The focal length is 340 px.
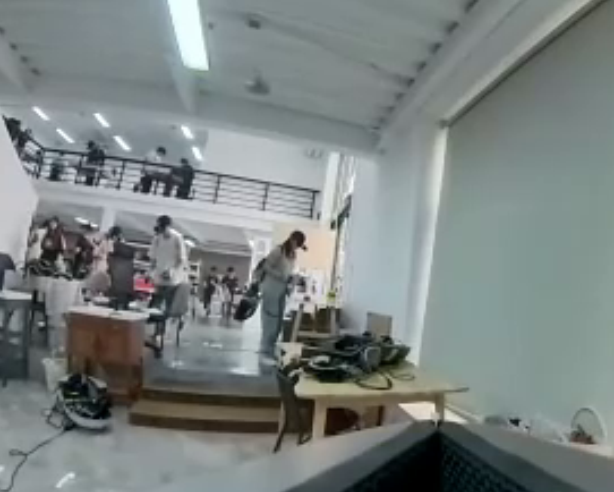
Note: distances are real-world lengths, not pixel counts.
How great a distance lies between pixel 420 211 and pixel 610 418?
5.858ft

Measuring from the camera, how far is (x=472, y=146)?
196.5 cm

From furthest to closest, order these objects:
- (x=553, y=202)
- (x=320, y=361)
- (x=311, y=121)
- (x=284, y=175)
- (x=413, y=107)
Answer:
(x=284, y=175), (x=311, y=121), (x=413, y=107), (x=320, y=361), (x=553, y=202)

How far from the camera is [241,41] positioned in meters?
2.42

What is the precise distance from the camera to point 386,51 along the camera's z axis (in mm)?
2196

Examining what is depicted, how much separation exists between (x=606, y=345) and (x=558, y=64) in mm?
1337

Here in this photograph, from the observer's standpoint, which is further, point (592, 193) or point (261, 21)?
point (261, 21)

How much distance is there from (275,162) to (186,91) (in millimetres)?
1808

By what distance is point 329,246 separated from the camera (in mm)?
4555

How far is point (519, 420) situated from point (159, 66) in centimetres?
359.7

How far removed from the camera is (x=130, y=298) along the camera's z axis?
365.7cm

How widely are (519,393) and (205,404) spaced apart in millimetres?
2412

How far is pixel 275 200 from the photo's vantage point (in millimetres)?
4654

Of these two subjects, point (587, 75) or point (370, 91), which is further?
point (370, 91)

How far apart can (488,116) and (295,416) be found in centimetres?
207.1

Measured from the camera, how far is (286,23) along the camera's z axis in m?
2.15

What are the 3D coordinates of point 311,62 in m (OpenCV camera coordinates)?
(-0.031, -1.389, 2.519)

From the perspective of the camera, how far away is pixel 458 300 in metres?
1.90

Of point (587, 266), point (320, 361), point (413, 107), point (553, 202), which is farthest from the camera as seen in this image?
point (413, 107)

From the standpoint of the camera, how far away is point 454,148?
220.6cm

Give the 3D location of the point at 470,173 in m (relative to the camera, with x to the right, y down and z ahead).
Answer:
(0.994, -0.471, 1.955)

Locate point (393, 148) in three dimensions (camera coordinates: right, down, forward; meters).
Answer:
(0.751, -0.905, 3.036)

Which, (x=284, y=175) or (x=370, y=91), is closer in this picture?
(x=370, y=91)
